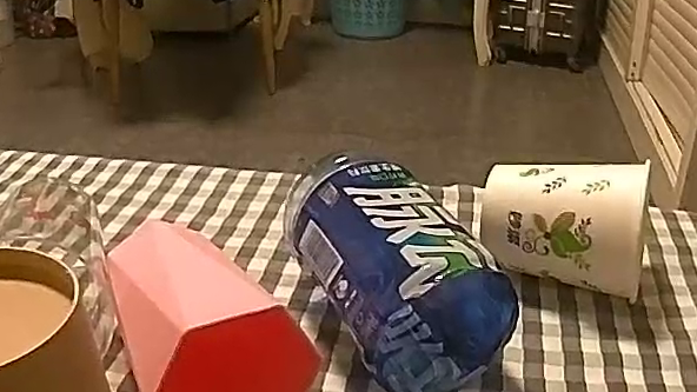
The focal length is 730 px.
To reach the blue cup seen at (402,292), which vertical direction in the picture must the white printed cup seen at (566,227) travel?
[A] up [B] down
[B] down
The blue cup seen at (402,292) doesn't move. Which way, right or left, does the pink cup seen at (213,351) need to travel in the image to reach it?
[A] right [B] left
[A] right
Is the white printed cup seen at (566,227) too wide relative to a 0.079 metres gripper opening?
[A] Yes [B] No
[B] No
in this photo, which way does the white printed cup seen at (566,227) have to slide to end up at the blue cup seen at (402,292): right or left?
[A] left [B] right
[A] left
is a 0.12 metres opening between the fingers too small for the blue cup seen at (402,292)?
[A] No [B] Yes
[A] No
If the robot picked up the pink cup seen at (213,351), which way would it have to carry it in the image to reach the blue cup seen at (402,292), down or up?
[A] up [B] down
[A] up
